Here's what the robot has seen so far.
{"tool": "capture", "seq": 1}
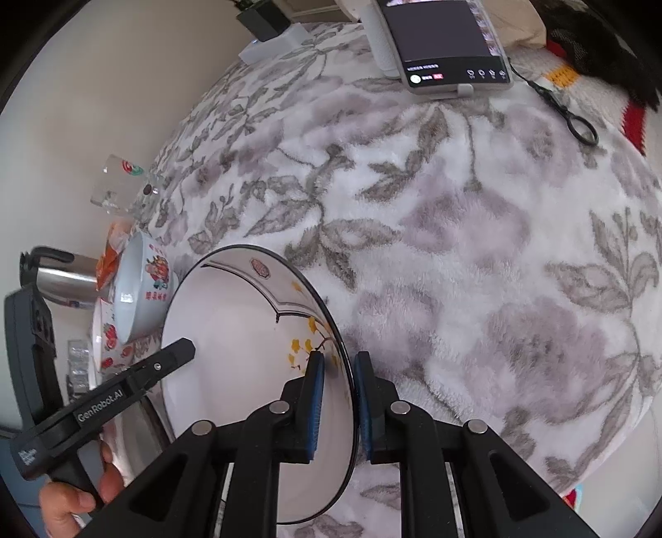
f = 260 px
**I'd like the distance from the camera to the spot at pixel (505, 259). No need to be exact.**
Estimated at 10 centimeters.

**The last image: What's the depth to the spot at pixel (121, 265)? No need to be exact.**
About 22 centimeters from the camera.

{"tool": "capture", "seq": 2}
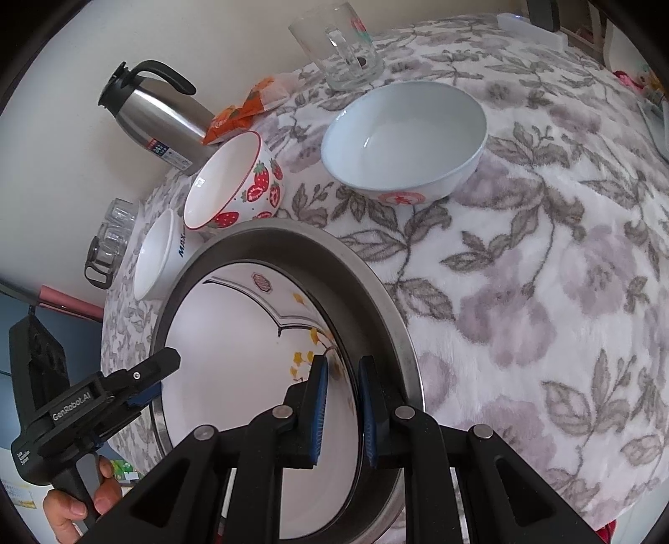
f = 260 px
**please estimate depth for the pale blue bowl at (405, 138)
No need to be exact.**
16 centimeters.

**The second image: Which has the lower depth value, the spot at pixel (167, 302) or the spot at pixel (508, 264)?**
Looks like the spot at pixel (508, 264).

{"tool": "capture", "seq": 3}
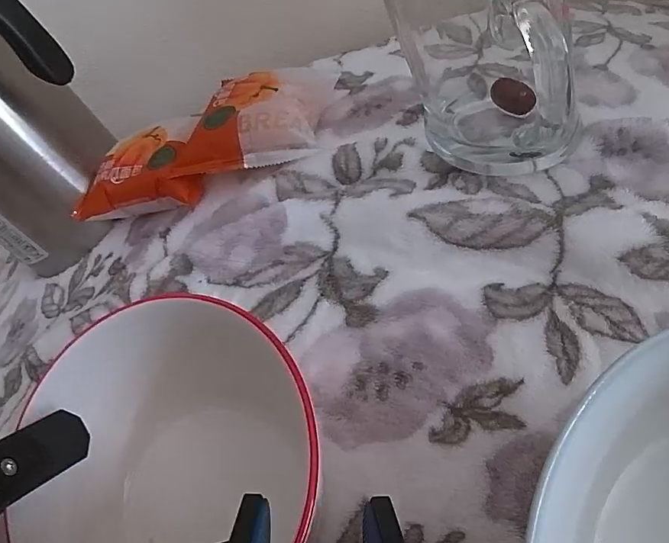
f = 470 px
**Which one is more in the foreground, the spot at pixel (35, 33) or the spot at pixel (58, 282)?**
Looks like the spot at pixel (35, 33).

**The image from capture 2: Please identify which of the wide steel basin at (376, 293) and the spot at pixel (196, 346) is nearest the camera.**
It's the wide steel basin at (376, 293).

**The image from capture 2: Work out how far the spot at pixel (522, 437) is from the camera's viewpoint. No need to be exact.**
Approximately 11 centimeters.

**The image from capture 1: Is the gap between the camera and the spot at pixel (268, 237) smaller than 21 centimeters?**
Yes

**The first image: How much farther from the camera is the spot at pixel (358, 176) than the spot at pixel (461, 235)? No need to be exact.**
Looks like 3 centimeters.

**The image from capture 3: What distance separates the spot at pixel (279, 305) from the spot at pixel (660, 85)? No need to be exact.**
I get 26 centimeters.

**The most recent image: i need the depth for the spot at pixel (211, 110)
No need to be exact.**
It's roughly 28 centimeters from the lens.

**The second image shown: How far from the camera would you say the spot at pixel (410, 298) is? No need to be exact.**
That's 16 centimeters.

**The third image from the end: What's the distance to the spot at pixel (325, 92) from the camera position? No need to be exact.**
I'd say 17 centimeters.

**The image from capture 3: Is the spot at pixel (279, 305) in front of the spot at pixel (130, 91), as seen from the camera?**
Yes

